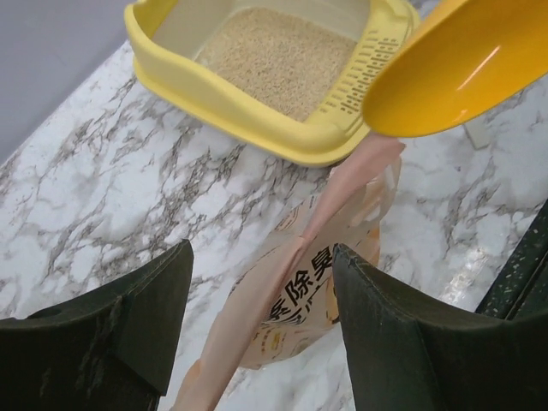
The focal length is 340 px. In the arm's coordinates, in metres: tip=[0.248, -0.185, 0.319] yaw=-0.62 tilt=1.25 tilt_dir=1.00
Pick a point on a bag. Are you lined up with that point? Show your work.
Bag: pixel (292, 294)
Going straight down, the gripper lands at: (286, 282)
Gap right in the picture: about 0.003 m
Gap up in the picture: about -0.006 m
Picture right, in the arm's axes = (cos(yaw), sin(yaw)) = (cos(-0.62), sin(-0.62)) = (0.814, -0.581)
Picture up, in the arm's axes = (-sin(yaw), cos(yaw)) = (0.581, 0.814)
Move = gap right * picture right + gap up * picture up = 0.003 * (0.814, -0.581) + (-0.006) * (0.581, 0.814) = (-0.001, -0.007) m
New position = tip + move = (0.248, -0.185) + (-0.001, -0.007) = (0.247, -0.192) m
Distance to move = sqrt((-0.001)^2 + (-0.007)^2) = 0.007 m
Lined up (within 0.02 m)? 0.007 < 0.02, so yes
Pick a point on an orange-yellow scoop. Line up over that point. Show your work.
Orange-yellow scoop: pixel (476, 50)
Going straight down, the gripper lands at: (286, 282)
Gap right in the picture: about 0.088 m
Gap up in the picture: about 0.061 m
Picture right, in the arm's axes = (cos(yaw), sin(yaw)) = (cos(-0.62), sin(-0.62)) = (0.814, -0.581)
Picture up, in the arm's axes = (-sin(yaw), cos(yaw)) = (0.581, 0.814)
Move = gap right * picture right + gap up * picture up = 0.088 * (0.814, -0.581) + 0.061 * (0.581, 0.814) = (0.107, -0.001) m
New position = tip + move = (0.248, -0.185) + (0.107, -0.001) = (0.355, -0.186) m
Distance to move = sqrt(0.107^2 + (-0.001)^2) = 0.107 m
Lined up already (within 0.02 m)? 0.107 >= 0.02, so no
